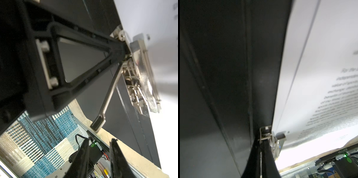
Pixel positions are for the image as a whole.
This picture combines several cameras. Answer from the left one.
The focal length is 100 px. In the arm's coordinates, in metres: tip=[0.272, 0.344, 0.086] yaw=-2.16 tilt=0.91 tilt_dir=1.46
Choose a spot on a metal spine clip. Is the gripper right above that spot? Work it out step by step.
Metal spine clip: at (142, 74)
Going straight down, the gripper lands at: (138, 104)
Offset right in the image ≈ -0.009 m, ignoring height (the point only appears right of the landing spot because of the viewpoint)
Offset up in the image ≈ 0.039 m
Image right, in the arm's axes = (cos(yaw), sin(yaw)) = (cos(-2.16), sin(-2.16)) = (-0.556, -0.831)
Image up, in the arm's axes = (-sin(yaw), cos(yaw)) = (0.831, -0.556)
Move = offset right × image right + offset up × image up = -0.009 × (-0.556, -0.831) + 0.039 × (0.831, -0.556) = (0.037, -0.014) m
Goal = tip + move = (0.272, 0.344) + (0.037, -0.014) = (0.309, 0.330) m
Distance to move = √(0.037² + (-0.014)²) = 0.040 m
Lined up (within 0.02 m)? 0.040 ≥ 0.02, so no
